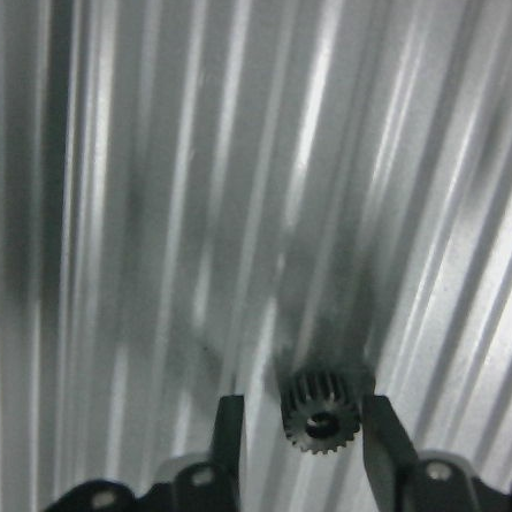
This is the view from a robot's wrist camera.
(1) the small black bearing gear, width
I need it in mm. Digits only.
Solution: 21
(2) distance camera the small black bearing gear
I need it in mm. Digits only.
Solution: 149
